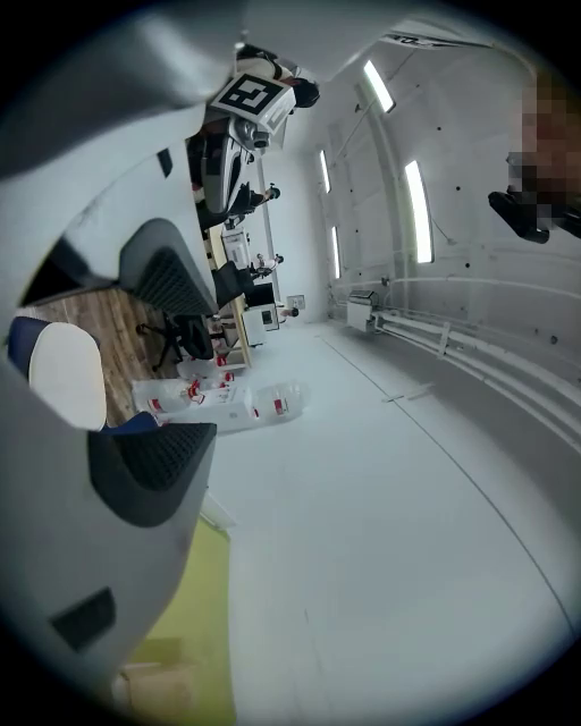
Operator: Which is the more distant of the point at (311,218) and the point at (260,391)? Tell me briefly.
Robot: Farther: the point at (311,218)
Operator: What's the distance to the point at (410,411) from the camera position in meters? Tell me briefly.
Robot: Somewhere near 1.40 metres.
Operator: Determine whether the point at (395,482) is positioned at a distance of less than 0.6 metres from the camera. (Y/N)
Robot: N
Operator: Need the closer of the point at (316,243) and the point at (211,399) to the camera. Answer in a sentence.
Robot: The point at (211,399) is in front.
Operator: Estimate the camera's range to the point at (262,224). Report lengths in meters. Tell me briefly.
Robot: Roughly 4.70 metres.
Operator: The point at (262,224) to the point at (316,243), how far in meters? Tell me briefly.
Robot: Best guess: 1.91 metres.
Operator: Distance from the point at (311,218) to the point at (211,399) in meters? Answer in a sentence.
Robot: My estimate is 6.32 metres.
